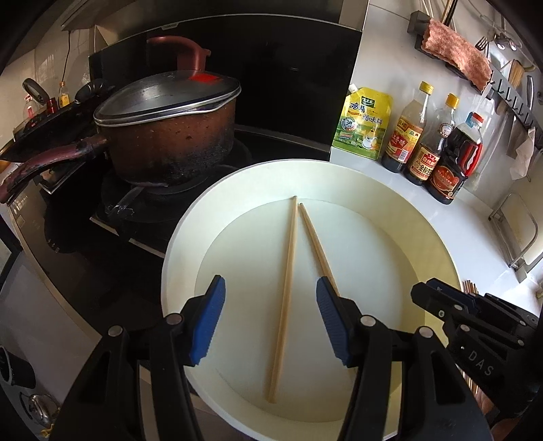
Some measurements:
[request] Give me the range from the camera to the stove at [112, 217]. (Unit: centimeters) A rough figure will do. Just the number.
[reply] 18
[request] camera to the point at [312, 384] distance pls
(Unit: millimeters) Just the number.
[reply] 135
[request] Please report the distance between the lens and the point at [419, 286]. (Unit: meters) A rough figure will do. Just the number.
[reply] 0.13
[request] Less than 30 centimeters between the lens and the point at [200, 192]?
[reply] yes
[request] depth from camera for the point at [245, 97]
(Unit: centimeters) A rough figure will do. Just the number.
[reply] 41
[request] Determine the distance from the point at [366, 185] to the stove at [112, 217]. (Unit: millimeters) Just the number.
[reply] 311
